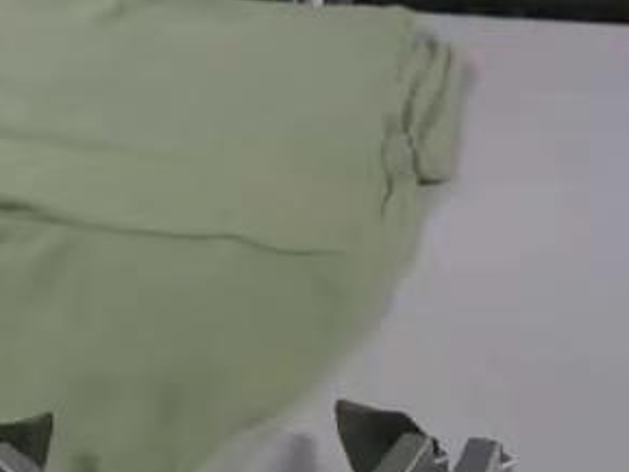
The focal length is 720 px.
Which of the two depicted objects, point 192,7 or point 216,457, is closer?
point 216,457

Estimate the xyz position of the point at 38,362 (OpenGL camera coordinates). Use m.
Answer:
(-0.107, -0.049, -0.265)

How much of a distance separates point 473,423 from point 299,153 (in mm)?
210

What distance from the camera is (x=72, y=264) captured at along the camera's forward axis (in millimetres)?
326

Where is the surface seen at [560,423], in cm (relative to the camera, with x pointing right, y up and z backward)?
(8.5, -6.7, -27.3)

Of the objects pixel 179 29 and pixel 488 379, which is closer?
pixel 488 379

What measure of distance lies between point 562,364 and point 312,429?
0.347 feet

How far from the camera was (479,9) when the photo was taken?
1327 millimetres

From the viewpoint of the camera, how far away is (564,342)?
1.021 feet

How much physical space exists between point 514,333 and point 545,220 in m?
0.095

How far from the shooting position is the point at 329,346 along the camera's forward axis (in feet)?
0.970

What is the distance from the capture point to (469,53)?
580 mm

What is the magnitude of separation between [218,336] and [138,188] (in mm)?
131

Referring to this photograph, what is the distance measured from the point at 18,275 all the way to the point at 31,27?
0.378 metres

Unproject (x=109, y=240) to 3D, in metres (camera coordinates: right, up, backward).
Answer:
(-0.101, -0.002, -0.345)

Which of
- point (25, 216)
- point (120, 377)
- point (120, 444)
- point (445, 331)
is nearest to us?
point (120, 444)

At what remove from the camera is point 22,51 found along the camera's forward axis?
558mm

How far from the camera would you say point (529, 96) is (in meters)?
0.516

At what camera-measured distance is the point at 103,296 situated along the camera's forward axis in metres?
0.308

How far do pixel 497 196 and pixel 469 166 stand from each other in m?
0.034

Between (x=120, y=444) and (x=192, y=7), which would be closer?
(x=120, y=444)

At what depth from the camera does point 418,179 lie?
416mm

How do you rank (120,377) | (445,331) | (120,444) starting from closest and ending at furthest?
(120,444) < (120,377) < (445,331)
